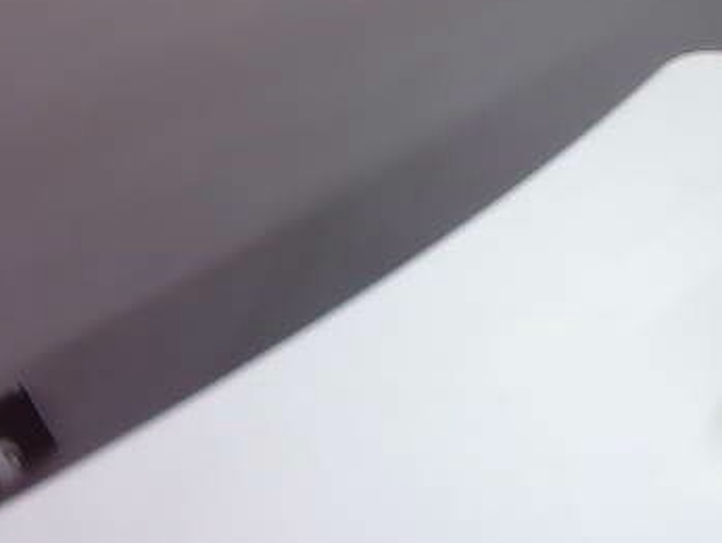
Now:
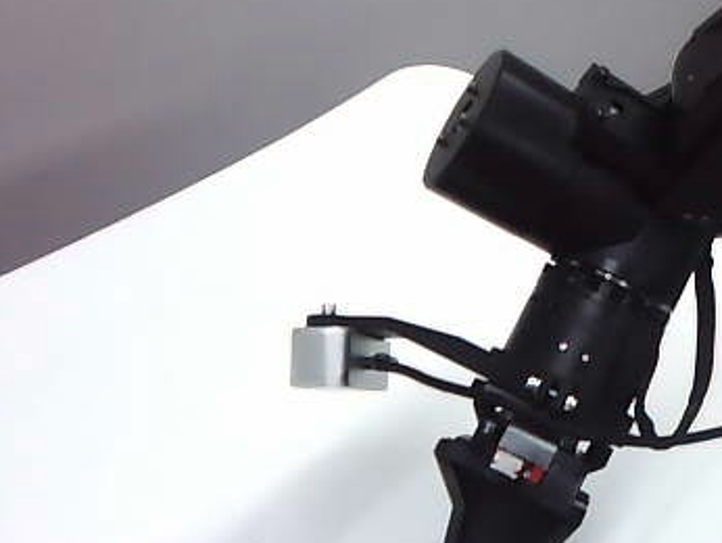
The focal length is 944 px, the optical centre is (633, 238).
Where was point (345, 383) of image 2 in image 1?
moved
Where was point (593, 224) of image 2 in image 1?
moved
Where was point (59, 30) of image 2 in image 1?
[347, 58]
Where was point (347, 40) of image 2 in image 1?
[598, 32]
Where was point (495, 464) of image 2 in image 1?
moved
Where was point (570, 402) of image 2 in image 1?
moved
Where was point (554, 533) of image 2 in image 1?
moved
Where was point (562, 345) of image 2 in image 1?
moved
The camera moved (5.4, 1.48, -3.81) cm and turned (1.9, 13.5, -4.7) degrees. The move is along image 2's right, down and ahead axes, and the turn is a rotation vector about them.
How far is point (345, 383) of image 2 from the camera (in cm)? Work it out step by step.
Same point in image 1: it moved, so can't triangulate
Depth by eye ≈ 36.2 cm
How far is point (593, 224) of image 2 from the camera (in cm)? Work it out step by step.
Same point in image 1: it moved, so can't triangulate
Depth by eye ≈ 36.5 cm
